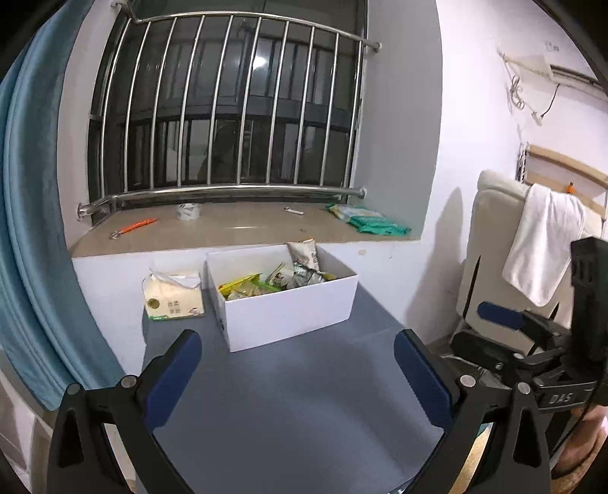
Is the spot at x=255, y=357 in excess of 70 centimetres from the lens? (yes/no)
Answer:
No.
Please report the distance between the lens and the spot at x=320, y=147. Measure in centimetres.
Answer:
100.3 centimetres.
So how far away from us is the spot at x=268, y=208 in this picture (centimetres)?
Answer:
97.1 centimetres.
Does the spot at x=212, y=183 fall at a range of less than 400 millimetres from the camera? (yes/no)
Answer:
No.
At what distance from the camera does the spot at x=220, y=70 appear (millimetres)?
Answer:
672 millimetres.
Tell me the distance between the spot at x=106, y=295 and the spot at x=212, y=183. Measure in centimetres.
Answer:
62.4 centimetres.
